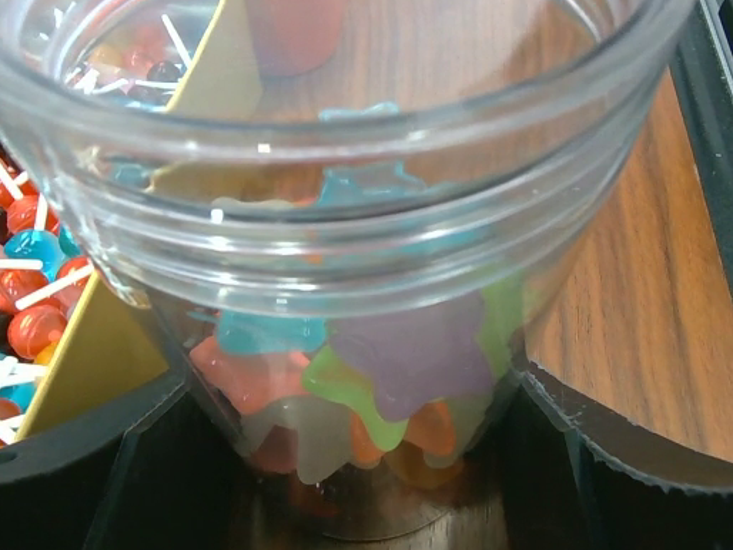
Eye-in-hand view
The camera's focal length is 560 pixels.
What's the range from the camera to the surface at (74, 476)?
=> 2.7 inches.
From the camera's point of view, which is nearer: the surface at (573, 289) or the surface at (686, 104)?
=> The surface at (573, 289).
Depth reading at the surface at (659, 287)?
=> 6.5 inches.
